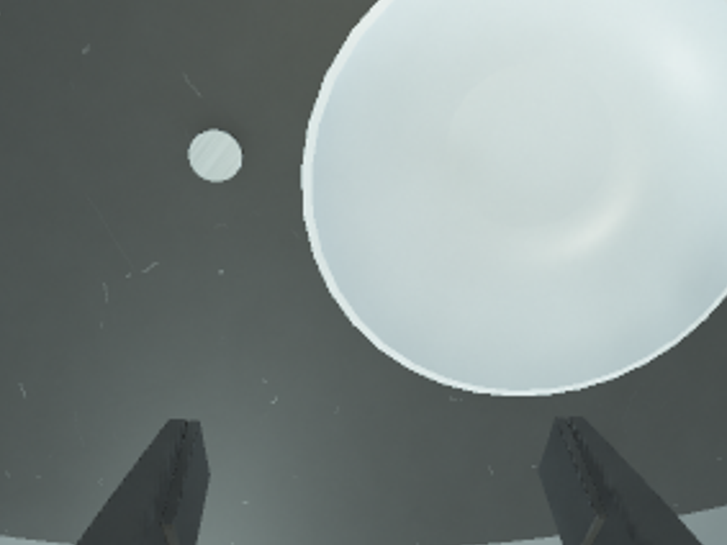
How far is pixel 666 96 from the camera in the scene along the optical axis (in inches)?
7.95

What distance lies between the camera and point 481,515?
1.154 ft

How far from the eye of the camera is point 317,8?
0.645 ft

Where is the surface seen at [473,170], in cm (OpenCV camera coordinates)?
(4.4, -4.0, 22.7)

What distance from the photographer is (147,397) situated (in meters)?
0.292

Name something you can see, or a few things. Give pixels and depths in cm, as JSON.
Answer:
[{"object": "coin", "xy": [214, 155], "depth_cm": 22.3}, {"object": "bowl", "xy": [543, 158], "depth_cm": 22.4}]

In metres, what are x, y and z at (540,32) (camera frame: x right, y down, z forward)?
(0.065, -0.089, 0.197)

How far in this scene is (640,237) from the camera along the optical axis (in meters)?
0.232

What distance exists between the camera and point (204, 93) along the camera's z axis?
21.2 cm

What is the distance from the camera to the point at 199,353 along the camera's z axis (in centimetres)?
27.6

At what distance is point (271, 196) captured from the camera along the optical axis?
9.25 inches
